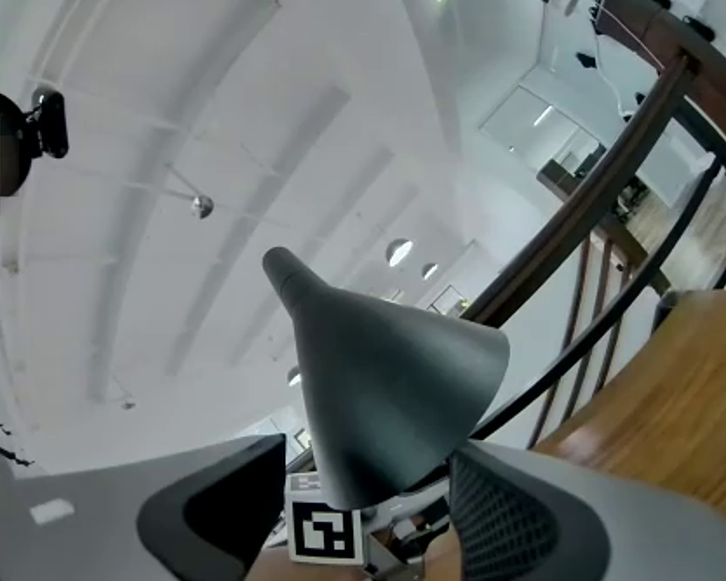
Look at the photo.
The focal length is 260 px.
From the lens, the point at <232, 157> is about 2.611 metres away.
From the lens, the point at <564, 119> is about 2.539 metres away.
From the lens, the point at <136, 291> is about 2.756 metres away.
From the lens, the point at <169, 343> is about 3.750 metres away.
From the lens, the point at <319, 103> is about 2.869 metres away.
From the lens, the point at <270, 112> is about 2.544 metres away.
